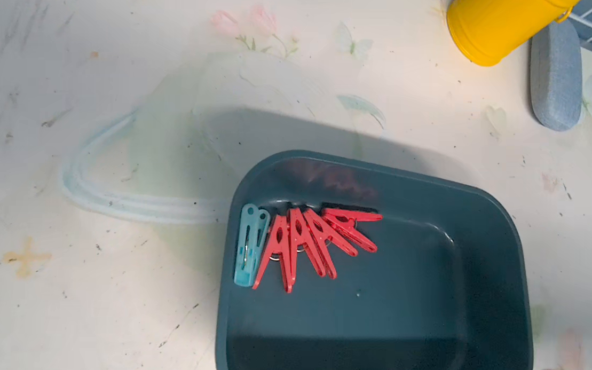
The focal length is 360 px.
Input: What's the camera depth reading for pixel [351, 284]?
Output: roughly 29.8 cm
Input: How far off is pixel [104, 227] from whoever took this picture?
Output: roughly 25.8 cm
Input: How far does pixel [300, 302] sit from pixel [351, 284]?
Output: roughly 4.7 cm
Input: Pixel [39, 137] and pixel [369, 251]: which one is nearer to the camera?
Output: pixel [39, 137]
